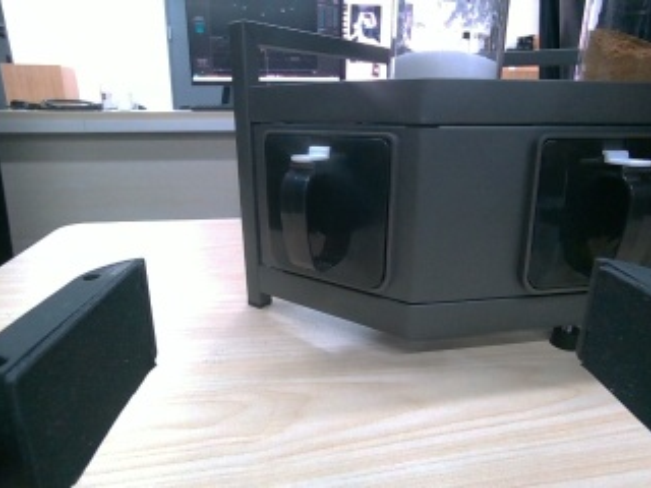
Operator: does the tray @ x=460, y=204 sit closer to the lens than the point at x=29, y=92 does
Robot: Yep.
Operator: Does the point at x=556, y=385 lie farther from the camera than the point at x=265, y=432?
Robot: Yep.
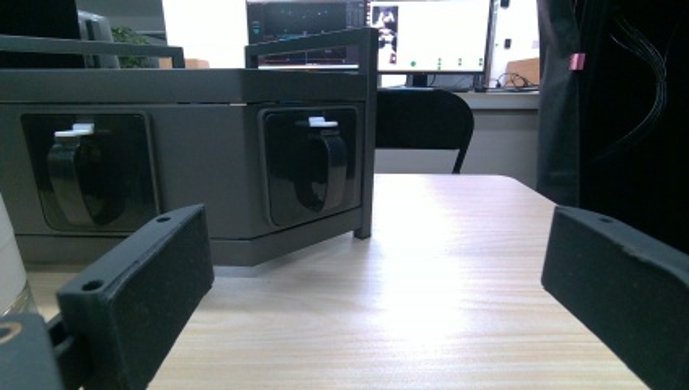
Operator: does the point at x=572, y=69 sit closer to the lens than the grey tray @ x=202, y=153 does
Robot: Nope.
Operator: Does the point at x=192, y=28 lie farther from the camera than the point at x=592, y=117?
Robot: Yep.
